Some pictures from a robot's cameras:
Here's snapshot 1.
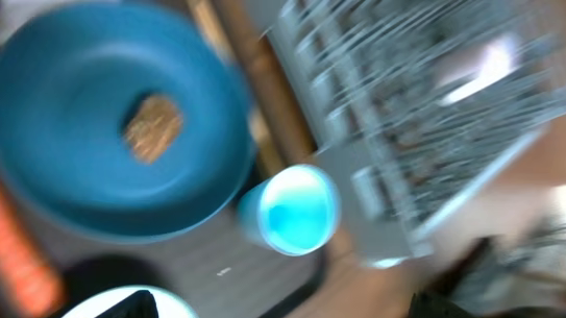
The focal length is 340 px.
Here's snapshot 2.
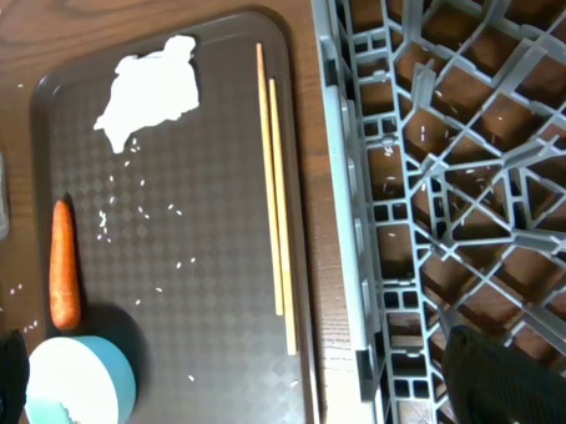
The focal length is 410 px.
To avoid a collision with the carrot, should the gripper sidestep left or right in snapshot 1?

Right.

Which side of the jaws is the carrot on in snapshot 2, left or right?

Left.

